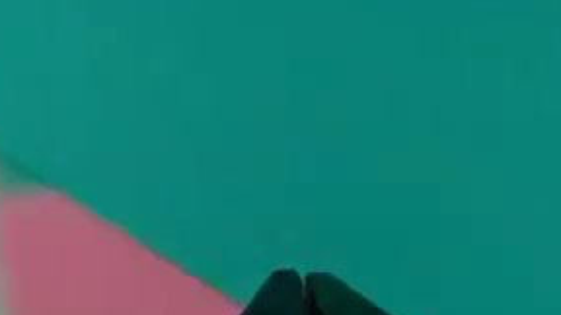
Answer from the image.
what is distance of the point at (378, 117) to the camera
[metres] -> 0.184 m
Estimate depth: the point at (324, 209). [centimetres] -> 17.7 cm
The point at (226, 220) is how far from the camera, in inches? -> 7.0 in
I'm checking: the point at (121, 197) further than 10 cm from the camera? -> Yes
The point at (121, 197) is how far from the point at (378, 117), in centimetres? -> 7.8 cm
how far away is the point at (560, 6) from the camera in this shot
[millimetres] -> 189 mm
